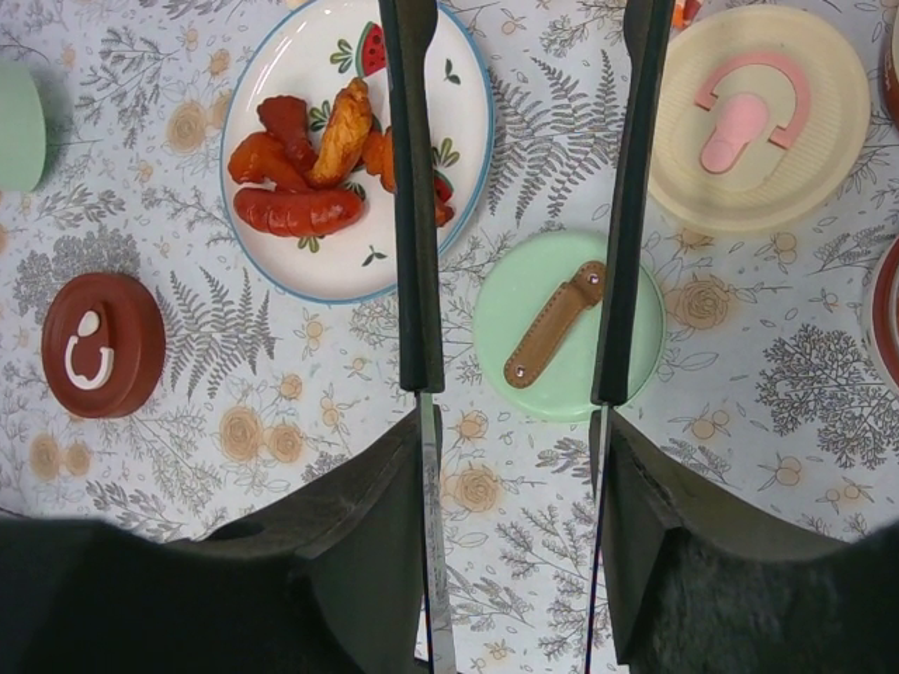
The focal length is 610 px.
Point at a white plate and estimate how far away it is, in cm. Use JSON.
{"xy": [336, 270], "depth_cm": 39.9}
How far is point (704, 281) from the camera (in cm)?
32.8
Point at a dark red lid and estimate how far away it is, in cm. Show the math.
Position in the image: (104, 329)
Opposite edges: (103, 274), (103, 417)
Span in the image = 417 − 274 = 143 px
True span ≈ 11.0 cm
Distance = focal length × true span / span in the image = 610 × 11.0 / 143 = 46.9 cm
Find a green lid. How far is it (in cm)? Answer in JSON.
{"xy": [540, 266], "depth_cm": 33.7}
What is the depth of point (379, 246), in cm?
38.9
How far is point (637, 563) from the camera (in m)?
0.089
